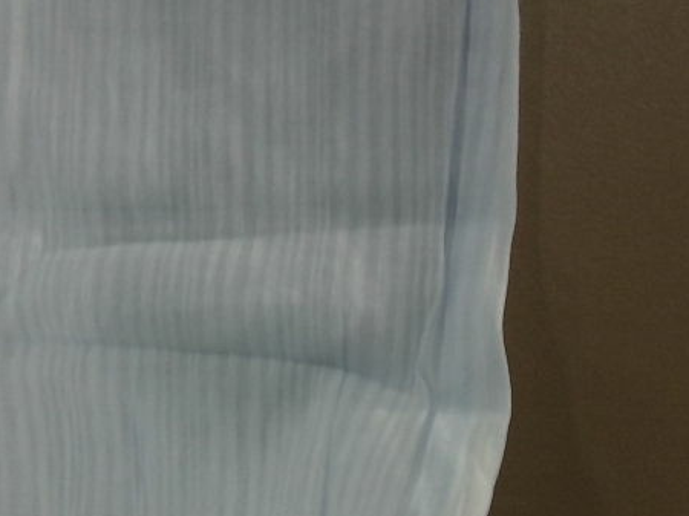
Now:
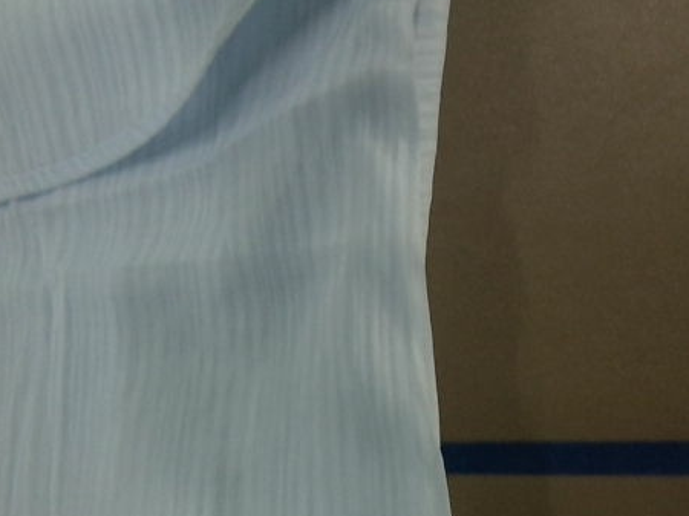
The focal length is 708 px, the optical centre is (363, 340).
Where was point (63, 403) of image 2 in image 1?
out of view
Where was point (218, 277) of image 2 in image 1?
out of view
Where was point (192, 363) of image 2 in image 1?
out of view
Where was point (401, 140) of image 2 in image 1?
out of view
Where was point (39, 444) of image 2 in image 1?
out of view
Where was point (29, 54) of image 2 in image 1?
out of view
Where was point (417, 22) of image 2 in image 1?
out of view
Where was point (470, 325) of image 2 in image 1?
out of view
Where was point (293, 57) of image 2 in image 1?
out of view
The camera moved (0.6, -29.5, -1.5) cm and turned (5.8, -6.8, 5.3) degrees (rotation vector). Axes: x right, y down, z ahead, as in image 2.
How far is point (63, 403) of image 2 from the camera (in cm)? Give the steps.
In image 1: out of view, so can't triangulate
Depth by eye ≈ 23.3 cm
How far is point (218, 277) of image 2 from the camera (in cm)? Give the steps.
In image 1: out of view, so can't triangulate
Depth by eye ≈ 22.1 cm
